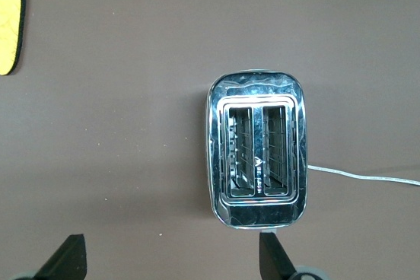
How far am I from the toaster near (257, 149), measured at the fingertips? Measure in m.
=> approx 0.313 m
